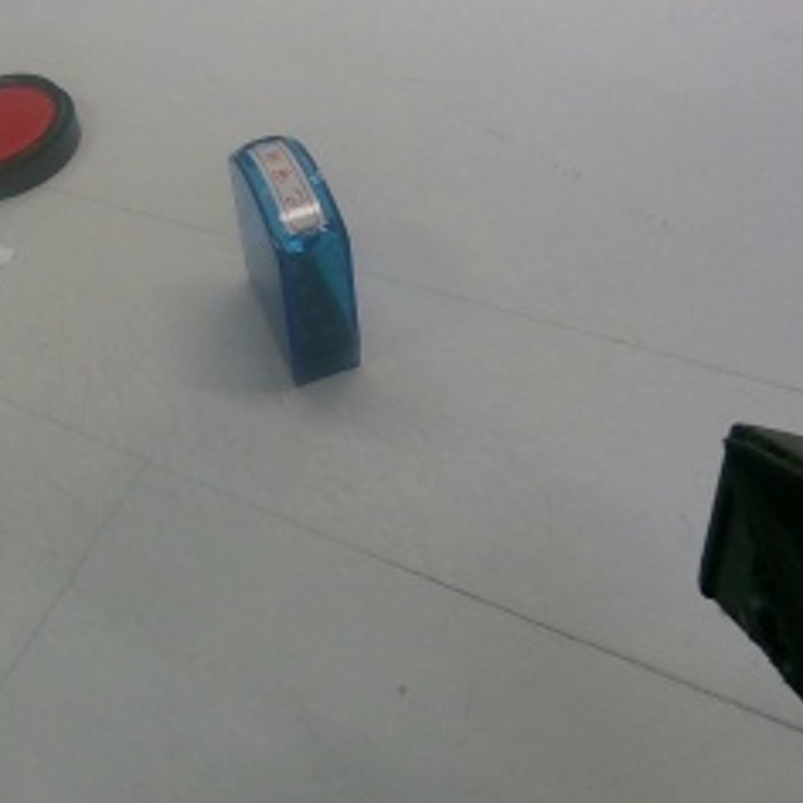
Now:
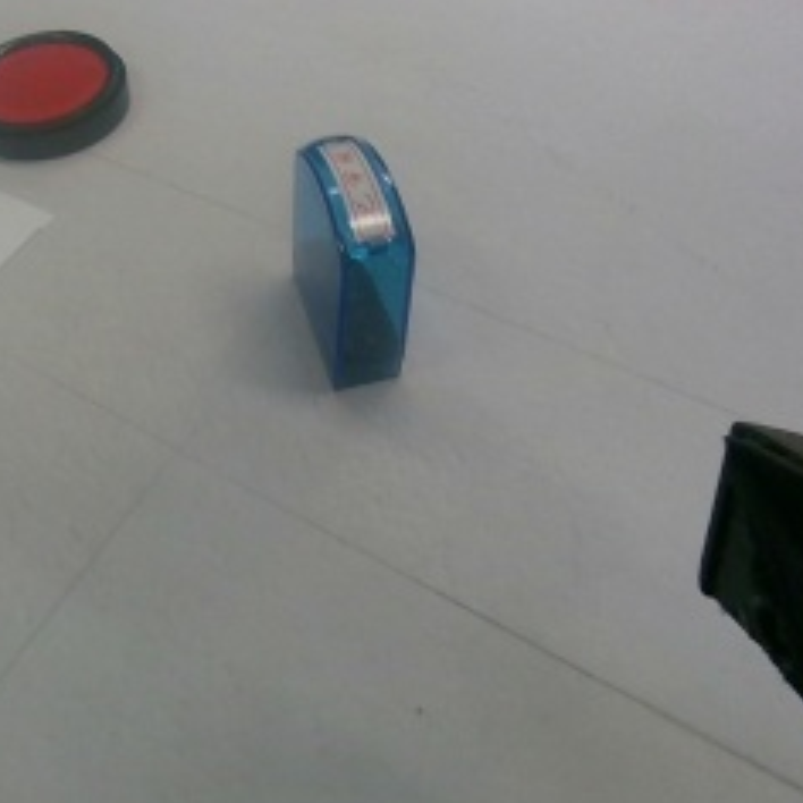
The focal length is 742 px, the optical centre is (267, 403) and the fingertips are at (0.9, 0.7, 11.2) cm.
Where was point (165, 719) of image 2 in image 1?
[152, 724]
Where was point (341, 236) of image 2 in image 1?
[274, 232]
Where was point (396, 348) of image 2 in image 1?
[351, 338]
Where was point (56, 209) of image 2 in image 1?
[16, 244]
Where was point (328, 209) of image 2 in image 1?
[260, 208]
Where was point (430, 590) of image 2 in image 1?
[405, 570]
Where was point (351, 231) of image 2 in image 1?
[283, 225]
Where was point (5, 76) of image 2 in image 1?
out of view
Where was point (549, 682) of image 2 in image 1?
[530, 648]
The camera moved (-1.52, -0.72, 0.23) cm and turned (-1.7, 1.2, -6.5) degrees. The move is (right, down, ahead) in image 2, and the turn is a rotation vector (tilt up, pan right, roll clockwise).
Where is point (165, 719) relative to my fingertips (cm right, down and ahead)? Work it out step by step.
In image 1: (152, 724)
Lens distortion: small
With the camera's turn undone = (152, 724) rotated by (1.7, -1.2, 6.5) degrees = (103, 684)
Shift in x = 103 - 165 = -62 px
Pixels from centre = 103 - 267 = -164 px
Depth = (focal length * move right - pixels from centre * move ahead) / shift = (742 * (-1.52) - (-164) * 0.23) / (-62) = (-1127.84 - (-37.72)) / (-62) = -1090.12 / (-62) = 17.6 cm
Right of the camera = (x - centre x) * depth / focal length = (165 - 267) * 17.6 / 742 = -2.4 cm
Down from the camera = (y - centre y) * depth / focal length = (719 - 403) * 17.6 / 742 = 7.5 cm
Offset = (right, down, depth) - fingertips = (-2.4, 7.5, 17.6) - (0.9, 0.7, 11.2) = (-3.3, 6.8, 6.4) cm
Is that point where the fingertips would close? no
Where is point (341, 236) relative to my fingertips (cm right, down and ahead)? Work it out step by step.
In image 1: (274, 232)
Lens distortion: small
With the camera's turn undone = (274, 232) rotated by (1.7, -1.2, 6.5) degrees = (279, 210)
Shift in x = 279 - 341 = -62 px
Pixels from centre = 279 - 267 = 12 px
Depth = (focal length * move right - pixels from centre * move ahead) / shift = (742 * (-1.52) - 12 * 0.23) / (-62) = (-1127.84 - 2.76) / (-62) = -1130.6 / (-62) = 18.2 cm
Right of the camera = (x - centre x) * depth / focal length = (341 - 267) * 18.2 / 742 = 1.8 cm
Down from the camera = (y - centre y) * depth / focal length = (236 - 403) * 18.2 / 742 = -4.1 cm
Offset = (right, down, depth) - fingertips = (1.8, -4.1, 18.2) - (0.9, 0.7, 11.2) = (0.9, -4.8, 7.0) cm
Is that point where the fingertips would close? no
